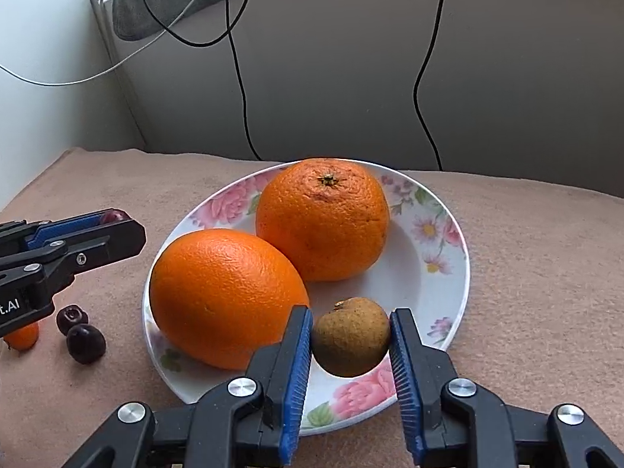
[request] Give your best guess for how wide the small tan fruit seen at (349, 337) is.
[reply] 26 mm
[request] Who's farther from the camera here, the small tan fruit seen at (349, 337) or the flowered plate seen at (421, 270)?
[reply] the flowered plate
